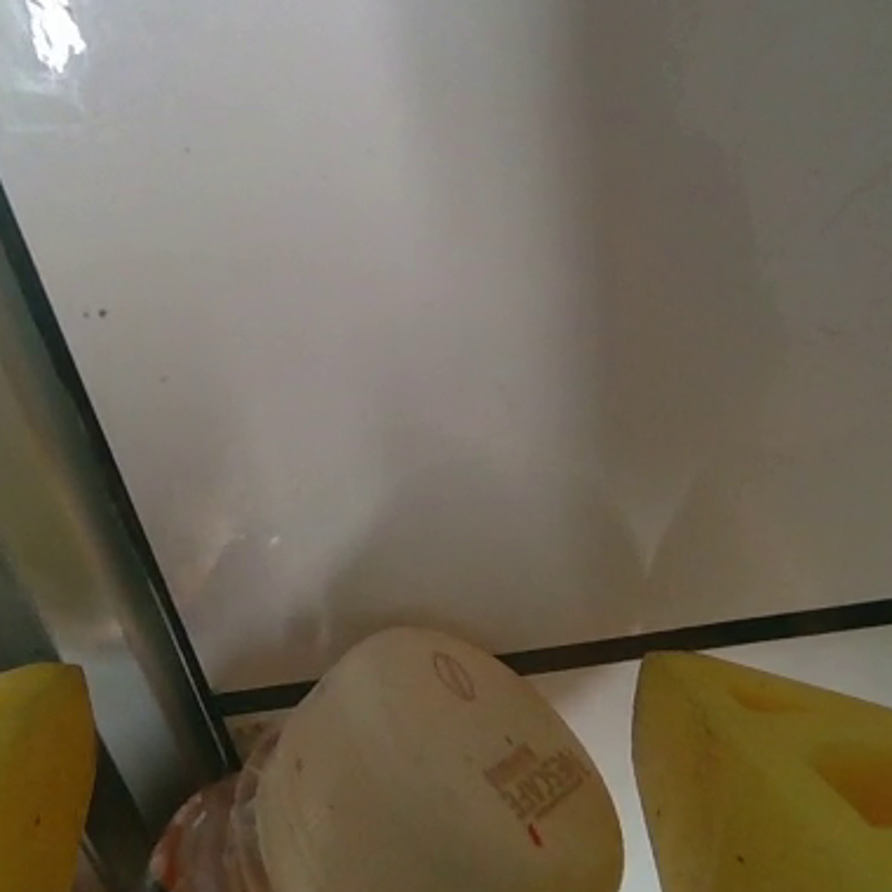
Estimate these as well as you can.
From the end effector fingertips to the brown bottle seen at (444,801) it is 1.6 cm.
